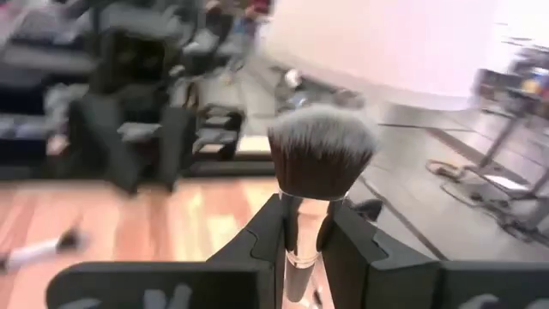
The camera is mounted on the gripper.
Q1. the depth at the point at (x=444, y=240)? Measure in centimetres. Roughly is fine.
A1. 207 cm

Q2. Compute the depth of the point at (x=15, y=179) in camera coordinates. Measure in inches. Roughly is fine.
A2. 16 in

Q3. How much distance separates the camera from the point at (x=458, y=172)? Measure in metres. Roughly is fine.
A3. 3.09 m

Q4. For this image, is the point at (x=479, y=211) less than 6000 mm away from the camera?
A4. yes

